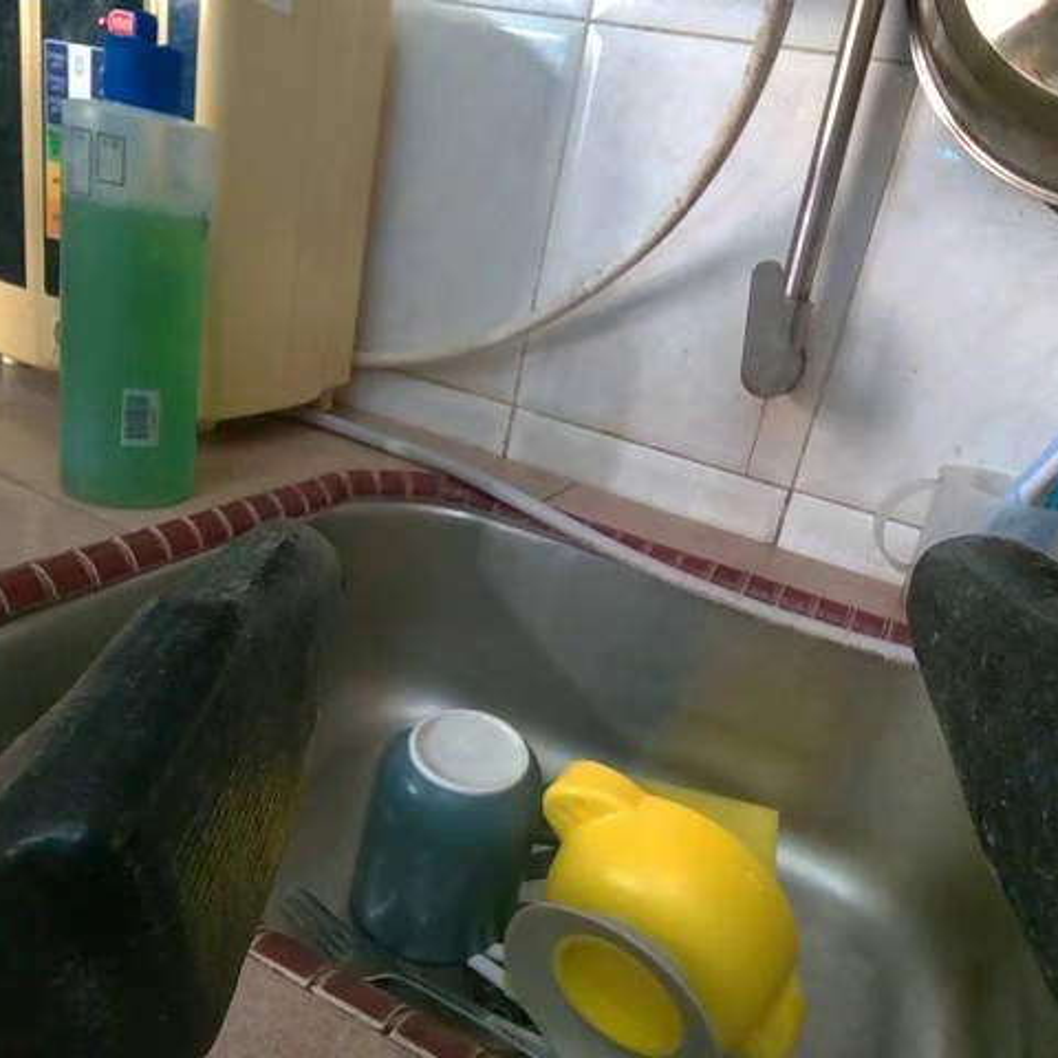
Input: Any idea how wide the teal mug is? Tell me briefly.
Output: Something like 0.075 metres.
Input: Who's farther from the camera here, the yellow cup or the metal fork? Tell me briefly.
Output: The metal fork.
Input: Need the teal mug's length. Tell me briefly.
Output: I'd guess 0.112 metres.
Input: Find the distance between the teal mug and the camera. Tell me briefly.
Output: Approximately 0.376 metres.
